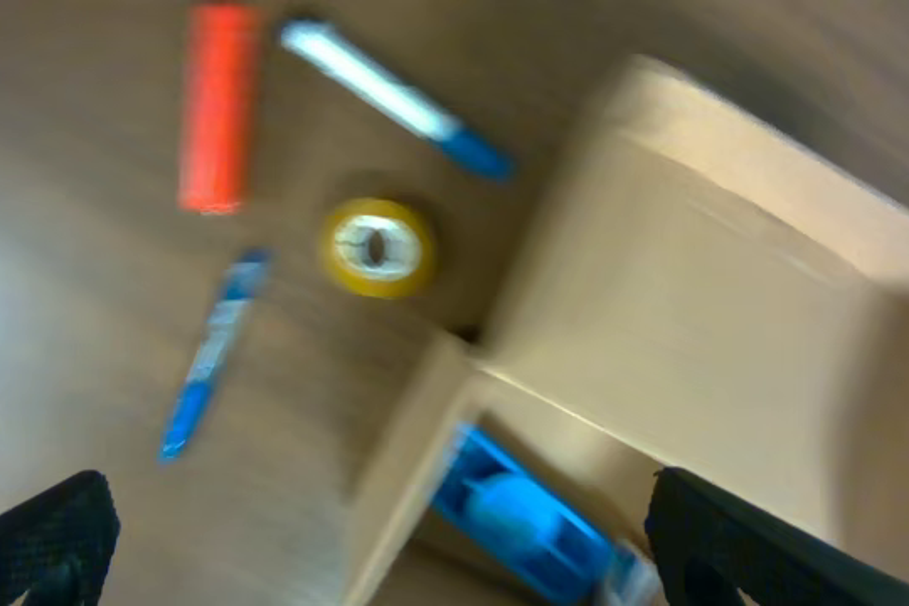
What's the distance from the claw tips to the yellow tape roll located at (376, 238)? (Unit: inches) 9.1 in.
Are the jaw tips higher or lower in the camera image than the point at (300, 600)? Higher.
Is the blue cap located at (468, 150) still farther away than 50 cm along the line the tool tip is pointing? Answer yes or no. No.
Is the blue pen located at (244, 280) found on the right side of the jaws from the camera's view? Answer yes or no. No.
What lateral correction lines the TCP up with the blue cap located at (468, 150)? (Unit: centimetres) 4.5 cm to the right.
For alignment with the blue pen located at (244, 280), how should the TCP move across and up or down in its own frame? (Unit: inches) 3.3 in to the left, then 2.2 in down.
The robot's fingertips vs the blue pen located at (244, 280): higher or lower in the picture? Lower.
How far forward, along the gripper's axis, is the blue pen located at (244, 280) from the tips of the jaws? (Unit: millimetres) 224 mm.
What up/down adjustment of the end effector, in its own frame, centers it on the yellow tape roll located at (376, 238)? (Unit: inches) 1.3 in down.
